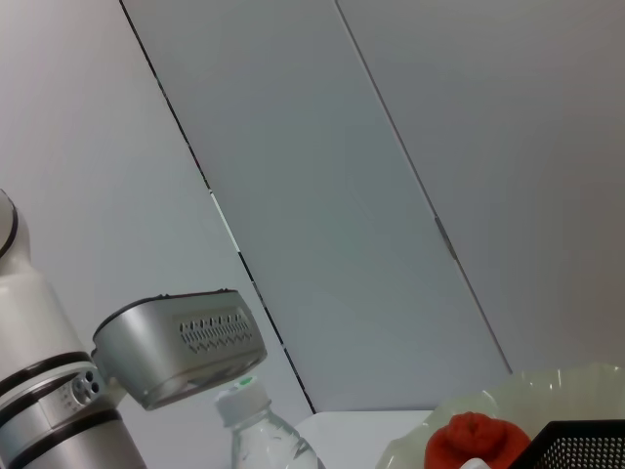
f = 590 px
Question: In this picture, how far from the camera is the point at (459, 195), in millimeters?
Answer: 575mm.

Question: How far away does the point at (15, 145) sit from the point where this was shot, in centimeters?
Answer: 79.1cm.

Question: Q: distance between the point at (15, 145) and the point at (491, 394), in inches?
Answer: 26.3in.

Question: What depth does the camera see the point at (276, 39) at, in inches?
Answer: 27.0in.

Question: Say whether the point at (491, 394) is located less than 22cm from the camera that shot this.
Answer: No.

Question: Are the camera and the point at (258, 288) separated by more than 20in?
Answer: Yes.

